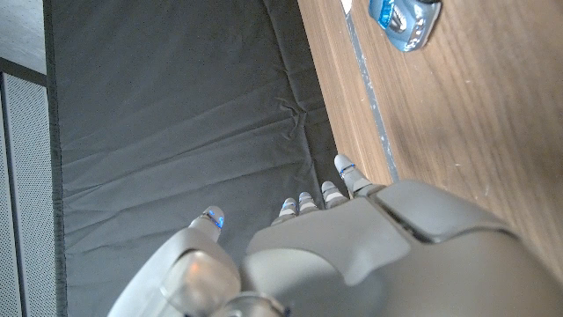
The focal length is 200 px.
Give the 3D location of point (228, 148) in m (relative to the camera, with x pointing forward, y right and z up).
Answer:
(0.520, -0.130, 0.038)

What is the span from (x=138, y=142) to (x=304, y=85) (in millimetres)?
503

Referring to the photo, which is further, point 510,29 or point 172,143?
point 172,143

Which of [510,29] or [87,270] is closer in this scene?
[510,29]

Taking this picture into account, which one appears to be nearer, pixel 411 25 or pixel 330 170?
pixel 411 25

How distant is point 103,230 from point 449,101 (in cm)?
79.1

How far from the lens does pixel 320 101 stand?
0.488 metres

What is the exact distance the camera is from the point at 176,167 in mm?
545

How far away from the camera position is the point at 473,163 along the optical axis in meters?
0.145

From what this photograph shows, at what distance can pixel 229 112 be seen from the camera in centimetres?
53.3

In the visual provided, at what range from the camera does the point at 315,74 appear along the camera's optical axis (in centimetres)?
49.9

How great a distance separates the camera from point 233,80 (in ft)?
1.777

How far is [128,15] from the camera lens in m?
0.650

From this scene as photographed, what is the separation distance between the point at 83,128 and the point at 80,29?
13.29 inches

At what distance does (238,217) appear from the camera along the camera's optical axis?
1.608 ft

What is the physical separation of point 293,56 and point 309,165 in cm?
26.8

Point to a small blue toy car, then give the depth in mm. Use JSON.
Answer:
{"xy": [404, 21], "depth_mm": 141}

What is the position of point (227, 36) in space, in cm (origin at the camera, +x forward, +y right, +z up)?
(56.2, -14.3, 33.5)
